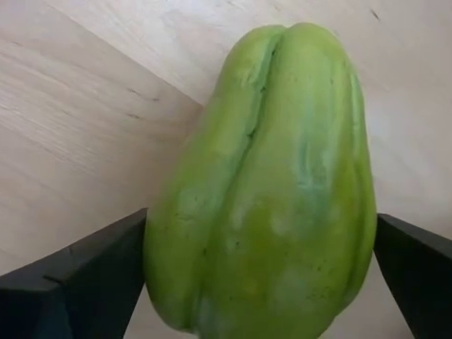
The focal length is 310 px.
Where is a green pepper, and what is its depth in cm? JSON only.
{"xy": [260, 178], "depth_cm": 8.0}
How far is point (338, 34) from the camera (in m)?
0.120
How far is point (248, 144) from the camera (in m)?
0.084
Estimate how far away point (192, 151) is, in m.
0.088
